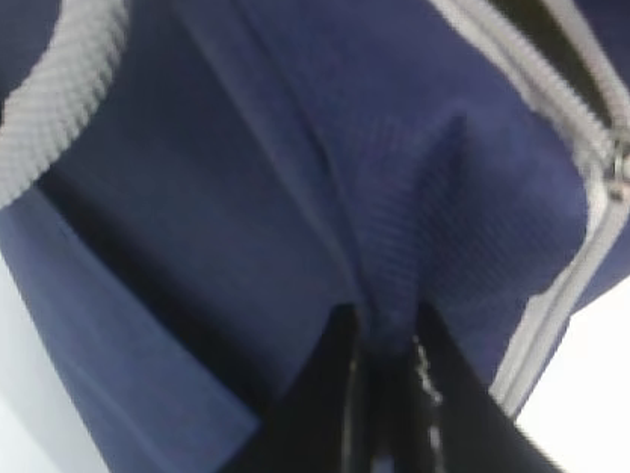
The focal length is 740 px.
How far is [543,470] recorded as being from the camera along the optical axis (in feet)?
0.246

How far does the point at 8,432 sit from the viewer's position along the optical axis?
0.260 metres

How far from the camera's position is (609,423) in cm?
33.1

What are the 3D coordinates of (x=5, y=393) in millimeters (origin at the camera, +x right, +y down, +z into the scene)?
(-102, 51, 263)

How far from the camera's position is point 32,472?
0.848 feet

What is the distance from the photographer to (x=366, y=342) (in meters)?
0.105

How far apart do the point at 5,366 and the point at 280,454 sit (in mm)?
212

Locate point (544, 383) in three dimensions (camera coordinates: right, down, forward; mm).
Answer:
(100, 64, 326)

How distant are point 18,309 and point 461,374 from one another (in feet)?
0.703

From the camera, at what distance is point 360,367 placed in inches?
3.91

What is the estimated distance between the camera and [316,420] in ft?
0.280

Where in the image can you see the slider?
(626, 165)

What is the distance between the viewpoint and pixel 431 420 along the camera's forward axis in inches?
3.33

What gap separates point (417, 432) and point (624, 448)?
282 millimetres

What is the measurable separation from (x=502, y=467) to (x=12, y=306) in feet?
0.757
